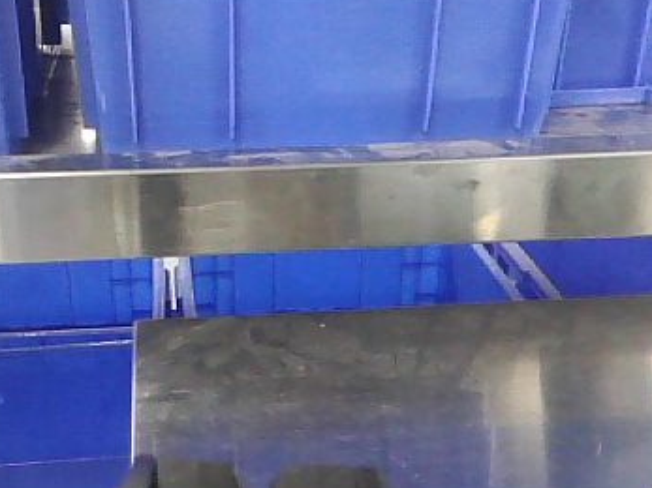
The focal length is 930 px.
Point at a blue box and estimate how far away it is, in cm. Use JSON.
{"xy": [235, 30], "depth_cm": 59.8}
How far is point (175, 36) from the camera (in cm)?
60.0
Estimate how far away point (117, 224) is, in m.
0.58
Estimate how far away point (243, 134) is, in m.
0.63
